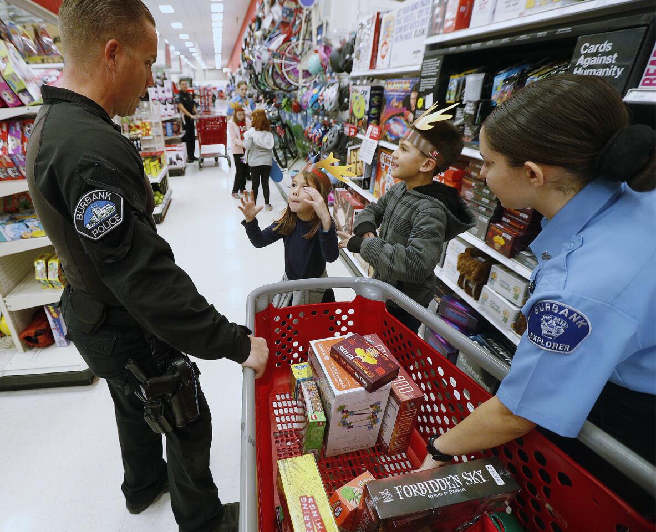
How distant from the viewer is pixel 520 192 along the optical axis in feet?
2.76

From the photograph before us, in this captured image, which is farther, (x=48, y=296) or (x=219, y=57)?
(x=219, y=57)

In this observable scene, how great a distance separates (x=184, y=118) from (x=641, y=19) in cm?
997

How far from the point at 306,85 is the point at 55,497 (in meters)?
5.37

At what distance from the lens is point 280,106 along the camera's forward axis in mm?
6984

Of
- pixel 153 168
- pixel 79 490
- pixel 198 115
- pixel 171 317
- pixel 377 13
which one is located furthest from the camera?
pixel 198 115

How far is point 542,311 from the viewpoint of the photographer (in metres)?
0.66

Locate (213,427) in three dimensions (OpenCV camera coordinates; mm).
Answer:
(-653, 925, 2078)

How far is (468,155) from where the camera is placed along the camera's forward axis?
198 centimetres

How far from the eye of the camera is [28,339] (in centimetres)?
248

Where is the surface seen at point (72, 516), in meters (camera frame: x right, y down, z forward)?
(-1.15, 1.13, 1.63)

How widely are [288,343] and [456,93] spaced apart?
63.9 inches

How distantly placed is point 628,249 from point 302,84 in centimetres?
557

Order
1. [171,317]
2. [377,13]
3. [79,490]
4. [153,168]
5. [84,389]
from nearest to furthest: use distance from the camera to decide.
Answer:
[171,317]
[79,490]
[84,389]
[377,13]
[153,168]

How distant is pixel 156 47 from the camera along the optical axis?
3.89 feet

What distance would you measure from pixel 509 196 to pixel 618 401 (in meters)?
0.53

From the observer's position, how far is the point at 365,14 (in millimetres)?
3545

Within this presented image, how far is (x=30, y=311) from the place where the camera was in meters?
2.58

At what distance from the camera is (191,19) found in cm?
1473

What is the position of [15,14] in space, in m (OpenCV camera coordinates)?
(-2.02, -1.63, 2.35)

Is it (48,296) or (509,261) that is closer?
(509,261)

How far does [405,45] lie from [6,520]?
345 cm

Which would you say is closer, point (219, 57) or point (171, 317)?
point (171, 317)
